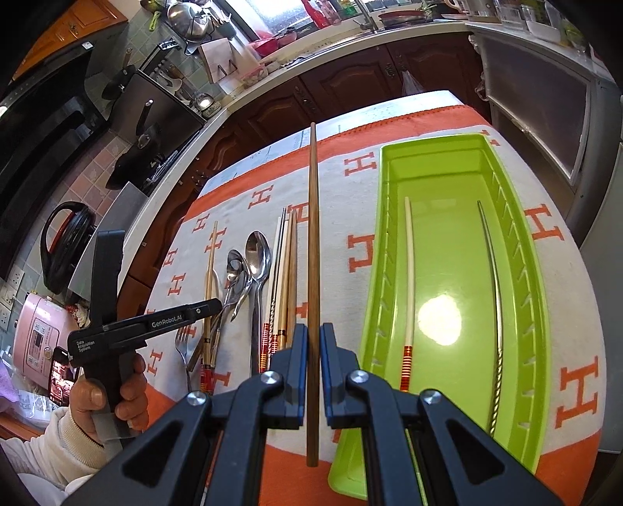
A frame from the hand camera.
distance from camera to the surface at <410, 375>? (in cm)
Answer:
roughly 15 centimetres
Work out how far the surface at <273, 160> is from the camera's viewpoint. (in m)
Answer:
roughly 0.44 metres
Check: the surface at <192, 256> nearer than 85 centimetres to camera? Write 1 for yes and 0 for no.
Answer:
1
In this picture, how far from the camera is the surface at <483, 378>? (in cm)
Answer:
roughly 12 centimetres
